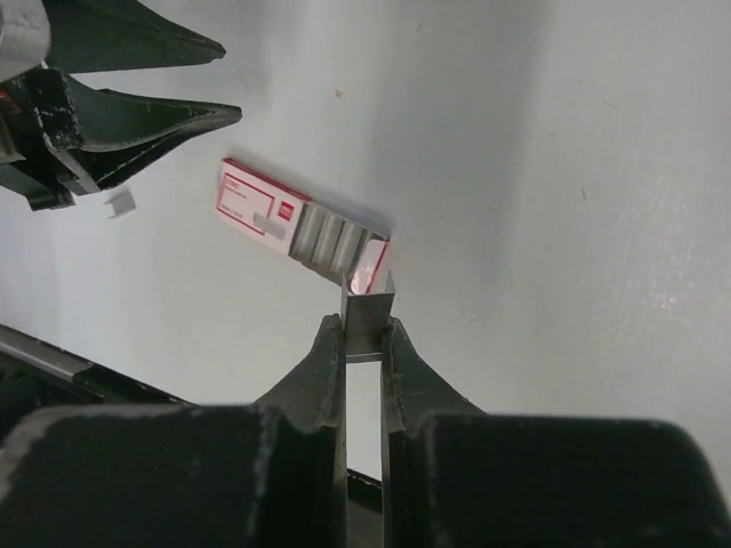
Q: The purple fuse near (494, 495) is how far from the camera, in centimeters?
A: No purple fuse visible.
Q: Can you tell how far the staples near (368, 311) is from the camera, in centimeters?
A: 12.7 cm.
